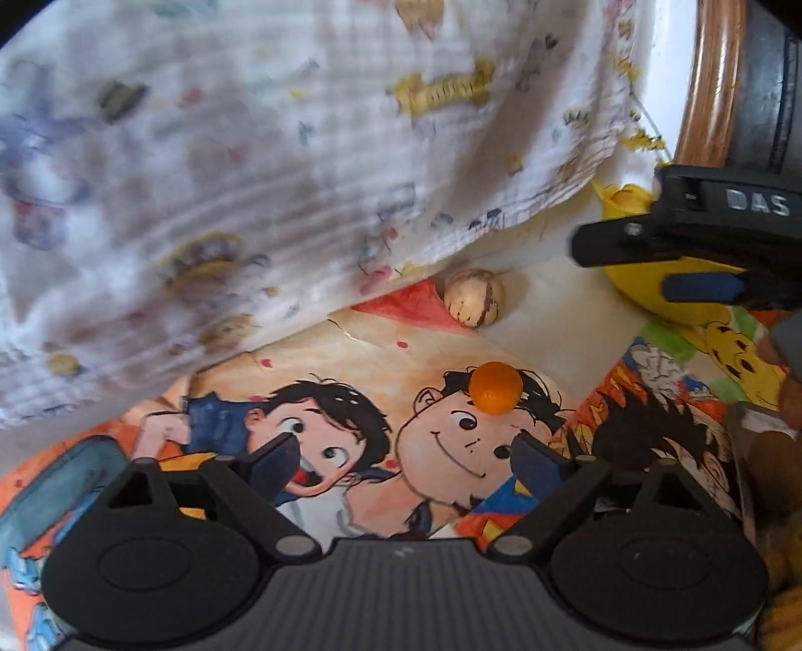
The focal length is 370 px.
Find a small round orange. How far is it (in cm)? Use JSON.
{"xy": [496, 385], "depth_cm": 21.7}
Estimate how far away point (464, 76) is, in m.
0.15
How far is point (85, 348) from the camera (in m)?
0.11
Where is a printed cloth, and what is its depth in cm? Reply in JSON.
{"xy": [215, 175], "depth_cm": 11.4}
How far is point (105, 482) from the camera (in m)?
0.14
